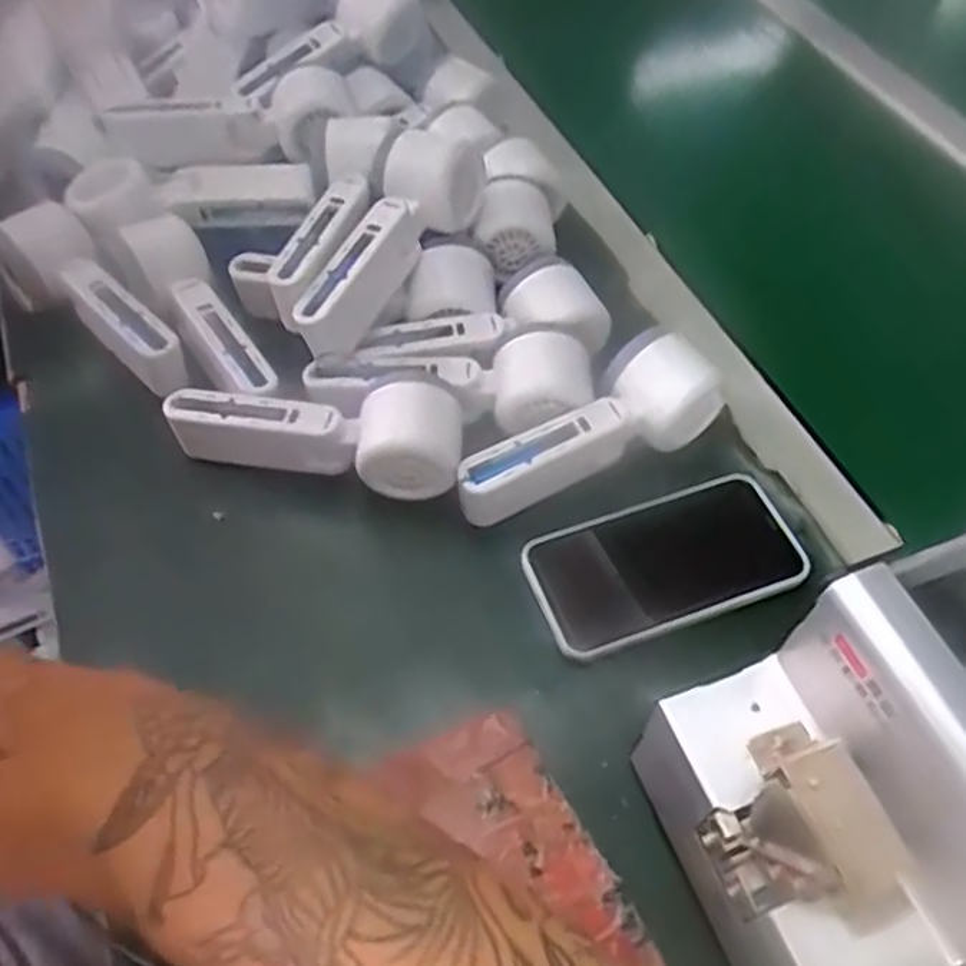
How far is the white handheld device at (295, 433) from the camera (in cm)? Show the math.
Edges: (177, 439), (462, 439)
Actual size ≈ 16.1 cm
Size in the image = 462 - 177 = 285 px
Focal length ≈ 850 px
Distance from the camera = focal length * actual size / size in the image = 850 * 16.1 / 285 = 48.0 cm
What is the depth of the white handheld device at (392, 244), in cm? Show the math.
Edges: (450, 139), (319, 358)
Actual size ≈ 15.3 cm
Size in the image = sqrt((450 - 319)^2 + (358 - 139)^2) = 255 px
Distance from the camera = focal length * actual size / size in the image = 850 * 15.3 / 255 = 51.0 cm
